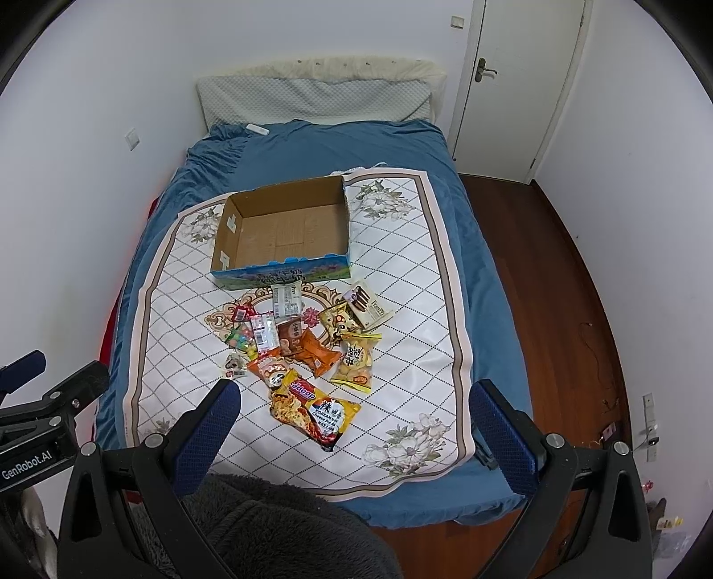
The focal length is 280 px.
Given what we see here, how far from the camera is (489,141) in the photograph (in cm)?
165.6

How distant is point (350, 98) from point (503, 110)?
109.9 centimetres

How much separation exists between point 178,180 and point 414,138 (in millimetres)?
1297

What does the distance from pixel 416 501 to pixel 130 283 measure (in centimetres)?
124.6

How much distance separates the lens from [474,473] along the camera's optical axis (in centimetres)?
56.5

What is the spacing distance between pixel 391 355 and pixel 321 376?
15.2cm

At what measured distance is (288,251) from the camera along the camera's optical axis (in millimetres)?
696

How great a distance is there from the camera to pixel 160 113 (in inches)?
35.52

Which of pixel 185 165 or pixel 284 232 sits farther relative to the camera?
pixel 185 165

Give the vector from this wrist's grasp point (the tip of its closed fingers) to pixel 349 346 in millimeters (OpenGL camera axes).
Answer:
(-12, -62, -433)

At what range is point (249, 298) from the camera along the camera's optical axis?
65.8 cm

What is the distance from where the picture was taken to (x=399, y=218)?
692mm

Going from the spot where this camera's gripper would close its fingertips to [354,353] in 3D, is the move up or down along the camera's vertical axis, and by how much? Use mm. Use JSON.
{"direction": "down", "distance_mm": 74}

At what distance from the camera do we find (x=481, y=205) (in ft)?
5.683

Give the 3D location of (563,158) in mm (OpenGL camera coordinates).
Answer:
(1627, 1097, -1465)

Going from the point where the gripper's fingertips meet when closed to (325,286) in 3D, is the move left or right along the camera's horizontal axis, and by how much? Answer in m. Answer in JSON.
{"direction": "left", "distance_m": 0.071}

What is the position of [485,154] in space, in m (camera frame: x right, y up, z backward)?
(1.030, 1.142, -1.767)

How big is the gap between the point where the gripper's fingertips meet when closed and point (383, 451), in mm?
446

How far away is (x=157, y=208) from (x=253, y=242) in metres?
0.767

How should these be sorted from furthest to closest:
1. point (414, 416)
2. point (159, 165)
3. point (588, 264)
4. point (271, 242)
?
point (588, 264)
point (159, 165)
point (271, 242)
point (414, 416)

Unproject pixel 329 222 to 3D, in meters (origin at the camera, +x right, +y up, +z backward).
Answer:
(-0.069, 0.207, -0.717)

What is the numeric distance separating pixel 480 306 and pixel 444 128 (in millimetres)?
1477

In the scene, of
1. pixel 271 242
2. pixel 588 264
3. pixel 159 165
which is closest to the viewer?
pixel 271 242

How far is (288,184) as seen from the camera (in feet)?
2.242

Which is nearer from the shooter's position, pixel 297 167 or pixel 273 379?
pixel 273 379

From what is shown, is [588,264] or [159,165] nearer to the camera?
[159,165]

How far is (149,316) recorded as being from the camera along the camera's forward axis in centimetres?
57.8
